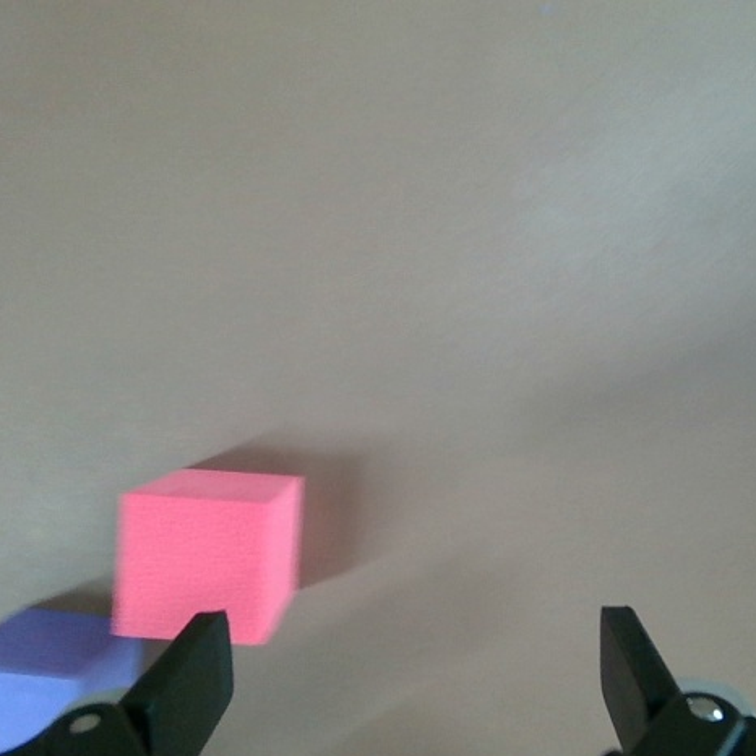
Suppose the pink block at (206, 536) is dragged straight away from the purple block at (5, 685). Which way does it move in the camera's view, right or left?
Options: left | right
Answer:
right
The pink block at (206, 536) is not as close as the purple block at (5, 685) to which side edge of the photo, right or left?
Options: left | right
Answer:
left
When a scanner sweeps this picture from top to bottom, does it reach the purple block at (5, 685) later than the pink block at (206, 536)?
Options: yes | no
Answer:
yes
